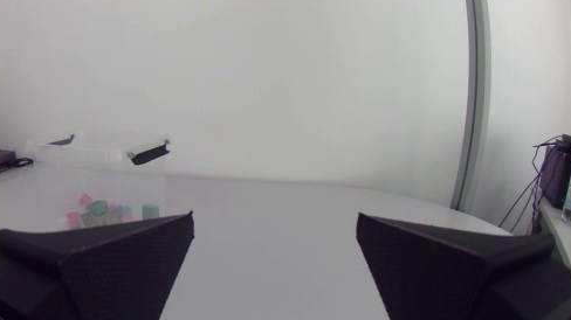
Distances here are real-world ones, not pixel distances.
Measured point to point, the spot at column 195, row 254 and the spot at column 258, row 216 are 18.6 cm apart.
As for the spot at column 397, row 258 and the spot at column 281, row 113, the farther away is the spot at column 281, row 113.
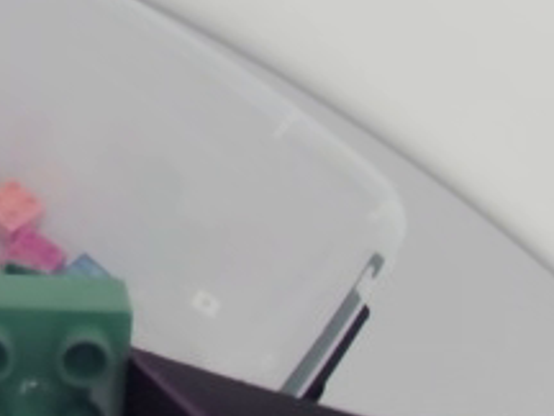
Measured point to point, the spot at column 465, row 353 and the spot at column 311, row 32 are 31.4 cm apart.
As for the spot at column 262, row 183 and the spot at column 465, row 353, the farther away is the spot at column 465, row 353.
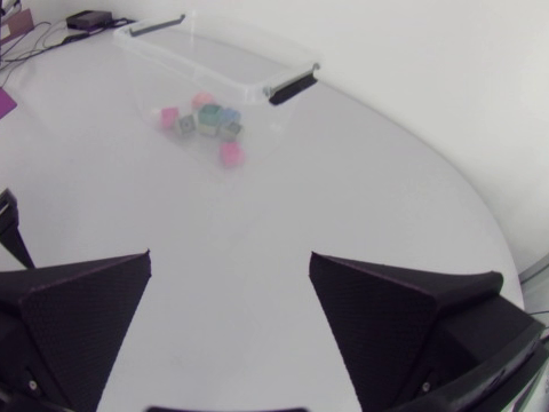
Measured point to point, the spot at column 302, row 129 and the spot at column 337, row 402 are 45.9 cm apart.
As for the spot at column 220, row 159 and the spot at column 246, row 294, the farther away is the spot at column 220, row 159.
